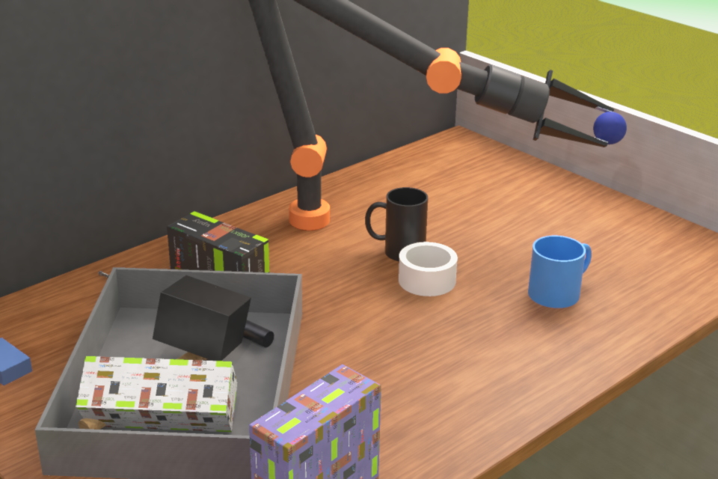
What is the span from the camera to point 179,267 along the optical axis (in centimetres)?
181.8

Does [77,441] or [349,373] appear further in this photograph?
[77,441]

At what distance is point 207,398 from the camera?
4.643ft

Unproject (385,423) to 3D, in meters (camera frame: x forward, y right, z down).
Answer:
(1.489, 0.037, 0.255)

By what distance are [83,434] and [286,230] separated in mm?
704

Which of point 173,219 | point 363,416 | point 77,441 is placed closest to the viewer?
point 363,416

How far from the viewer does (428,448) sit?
1443 mm

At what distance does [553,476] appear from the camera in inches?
100.31

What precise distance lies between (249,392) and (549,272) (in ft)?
1.723

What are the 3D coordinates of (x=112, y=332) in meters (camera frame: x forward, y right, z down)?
(1.668, -0.384, 0.145)

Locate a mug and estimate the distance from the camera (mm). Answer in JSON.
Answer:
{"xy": [555, 275], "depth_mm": 1720}

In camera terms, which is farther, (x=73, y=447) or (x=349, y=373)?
(x=73, y=447)

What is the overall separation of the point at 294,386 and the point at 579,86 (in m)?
3.913

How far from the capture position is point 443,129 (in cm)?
238.9

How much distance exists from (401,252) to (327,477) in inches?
26.03

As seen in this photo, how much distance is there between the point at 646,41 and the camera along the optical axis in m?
5.763

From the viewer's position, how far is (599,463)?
2415 millimetres

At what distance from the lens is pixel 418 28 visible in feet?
7.246
